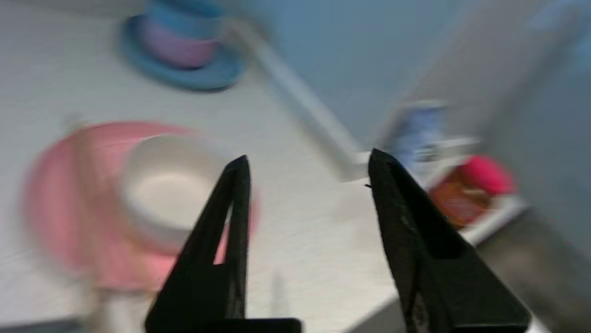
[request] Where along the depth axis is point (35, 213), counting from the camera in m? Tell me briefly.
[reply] It's roughly 0.270 meters from the lens.
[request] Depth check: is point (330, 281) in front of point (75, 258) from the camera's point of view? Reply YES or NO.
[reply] NO.
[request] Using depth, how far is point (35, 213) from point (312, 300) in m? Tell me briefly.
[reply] Just about 0.265 meters.
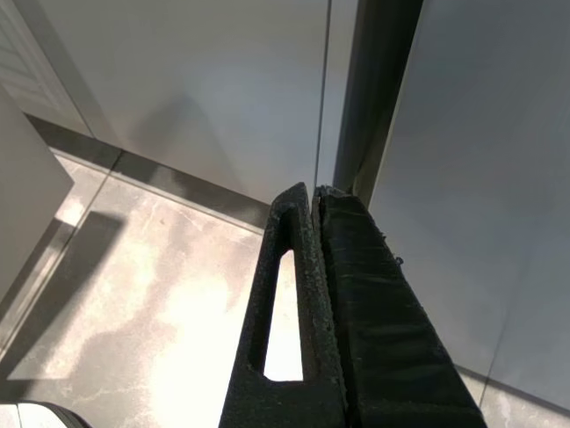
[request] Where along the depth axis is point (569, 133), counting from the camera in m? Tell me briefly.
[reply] It's roughly 0.281 meters from the lens.
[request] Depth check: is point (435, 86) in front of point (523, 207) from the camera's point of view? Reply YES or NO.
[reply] YES.
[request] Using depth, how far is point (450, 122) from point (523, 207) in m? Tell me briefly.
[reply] Just about 0.088 meters.
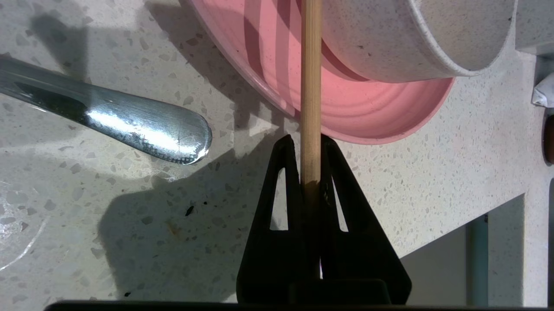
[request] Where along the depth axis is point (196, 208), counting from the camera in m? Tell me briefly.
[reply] It's roughly 0.118 meters from the lens.
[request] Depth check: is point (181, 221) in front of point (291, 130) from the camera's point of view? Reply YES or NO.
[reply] YES.
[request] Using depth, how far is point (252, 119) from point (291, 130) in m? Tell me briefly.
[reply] Just about 0.023 meters.
